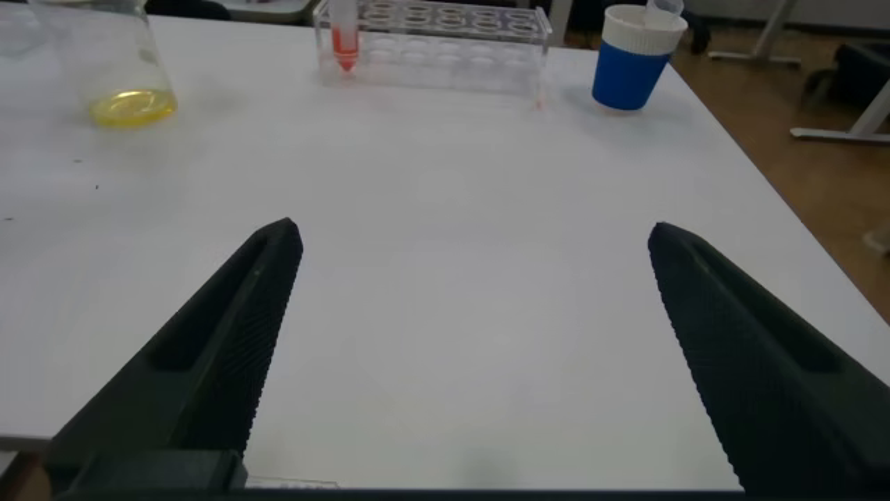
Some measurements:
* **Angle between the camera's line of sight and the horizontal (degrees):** 44
